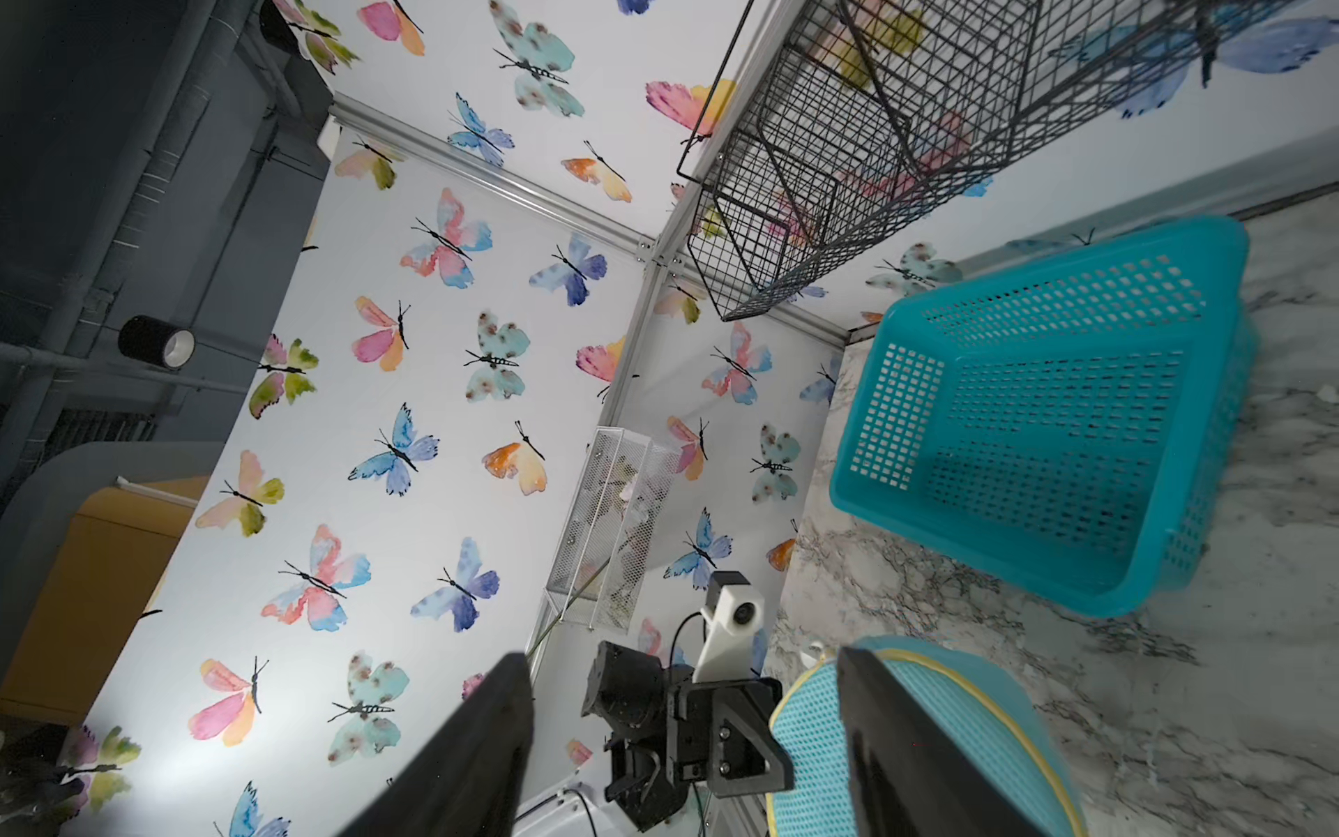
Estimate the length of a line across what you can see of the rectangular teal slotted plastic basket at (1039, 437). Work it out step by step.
Physical size ~ 26.0 cm
Edge pixels: (998, 576), (1094, 245)
Apparent size = sqrt((1094 - 998)**2 + (576 - 245)**2) = 345 px
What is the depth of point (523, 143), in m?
0.692
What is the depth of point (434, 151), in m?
0.762
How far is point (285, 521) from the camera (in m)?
0.733
